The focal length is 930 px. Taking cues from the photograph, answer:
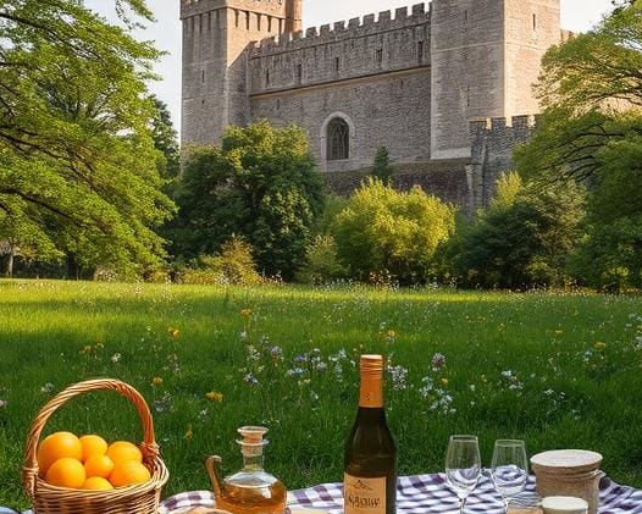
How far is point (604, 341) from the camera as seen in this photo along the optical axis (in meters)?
7.74

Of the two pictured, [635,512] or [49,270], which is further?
[49,270]

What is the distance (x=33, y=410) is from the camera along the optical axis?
487cm

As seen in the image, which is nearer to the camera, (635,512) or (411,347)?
(635,512)

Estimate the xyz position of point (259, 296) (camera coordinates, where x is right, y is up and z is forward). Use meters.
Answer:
(-0.93, -0.60, 14.07)

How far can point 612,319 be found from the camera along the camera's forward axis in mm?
9963

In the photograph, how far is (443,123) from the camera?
4252 centimetres

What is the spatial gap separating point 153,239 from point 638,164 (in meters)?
12.2

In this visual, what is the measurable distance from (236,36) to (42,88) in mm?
38483

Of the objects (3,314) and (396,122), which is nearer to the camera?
(3,314)

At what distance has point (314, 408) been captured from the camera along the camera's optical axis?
4.94m

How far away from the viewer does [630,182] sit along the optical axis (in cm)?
2194

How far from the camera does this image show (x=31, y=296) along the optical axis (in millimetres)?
12328

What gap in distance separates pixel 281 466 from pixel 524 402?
5.48 feet

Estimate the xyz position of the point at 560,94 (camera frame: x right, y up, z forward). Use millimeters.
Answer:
(6443, 4351, 24824)

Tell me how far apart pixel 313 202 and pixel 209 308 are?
2421 centimetres

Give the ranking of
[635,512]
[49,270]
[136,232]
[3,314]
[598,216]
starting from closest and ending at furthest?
[635,512] → [3,314] → [136,232] → [598,216] → [49,270]

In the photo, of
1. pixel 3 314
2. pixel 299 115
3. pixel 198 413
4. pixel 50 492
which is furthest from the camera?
pixel 299 115

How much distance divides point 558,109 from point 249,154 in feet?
43.8

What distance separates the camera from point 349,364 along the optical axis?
6231mm

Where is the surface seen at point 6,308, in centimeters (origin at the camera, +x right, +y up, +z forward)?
(-333, -55, 993)

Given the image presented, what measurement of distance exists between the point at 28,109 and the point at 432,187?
87.4 ft

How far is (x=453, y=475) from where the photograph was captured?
9.61 feet
